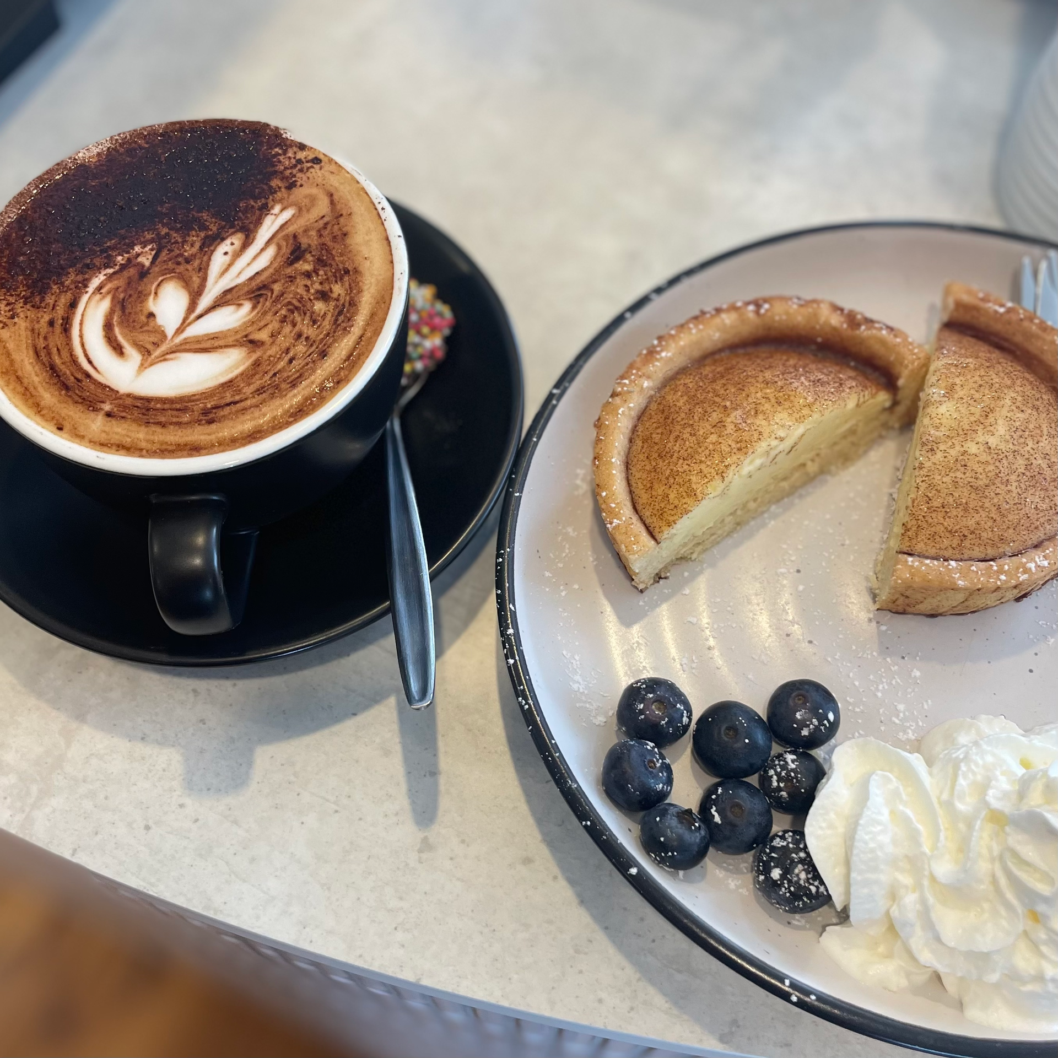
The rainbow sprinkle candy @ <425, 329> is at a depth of 33 cm.
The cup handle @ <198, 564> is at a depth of 27 cm.
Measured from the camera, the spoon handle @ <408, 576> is 30 cm away.
